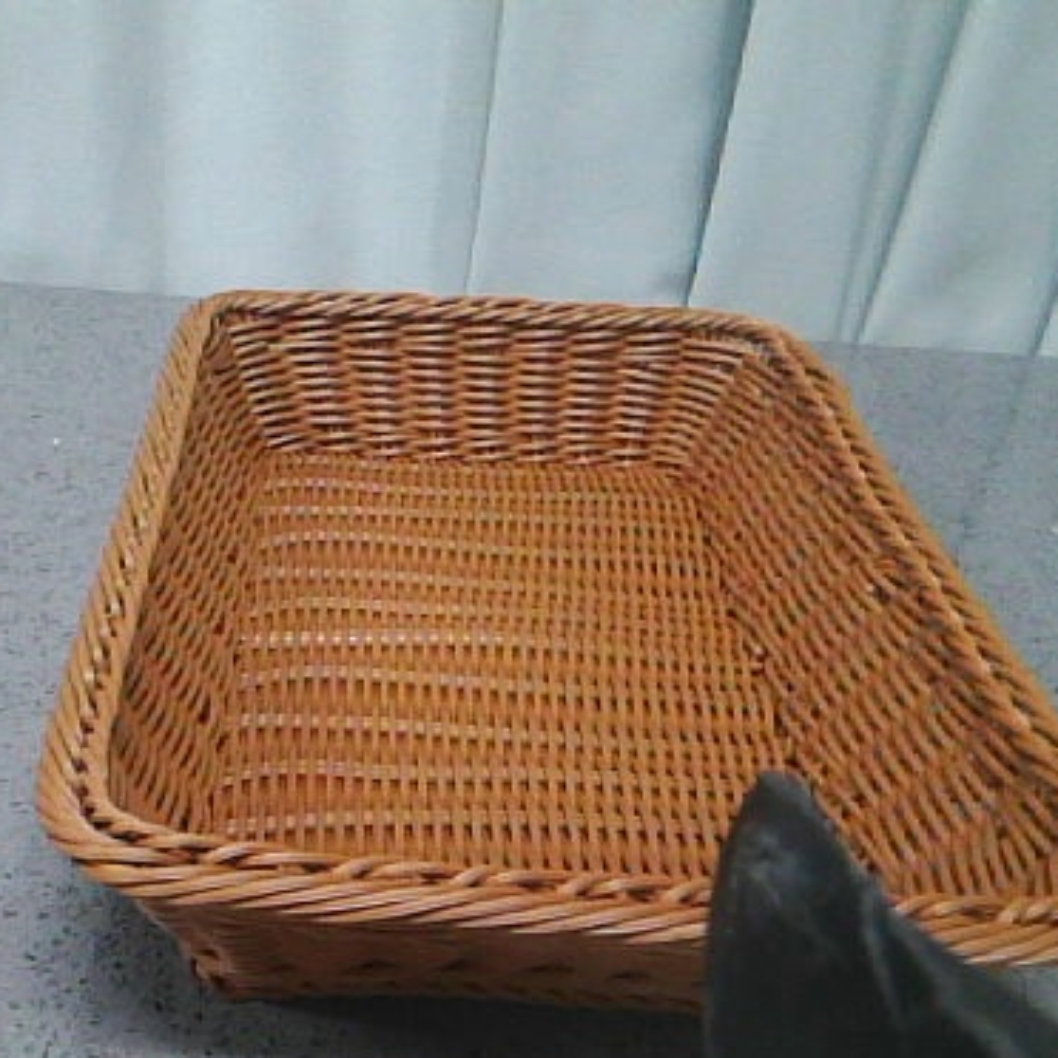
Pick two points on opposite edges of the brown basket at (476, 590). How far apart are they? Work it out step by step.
Actual span ≈ 24.3 cm
Edges: (79, 638), (1020, 664)
Apparent span = √((1020 − 79)² + (664 − 638)²) = 941 px
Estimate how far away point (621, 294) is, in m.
0.725
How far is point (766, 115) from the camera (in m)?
0.665
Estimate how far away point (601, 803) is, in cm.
39.4
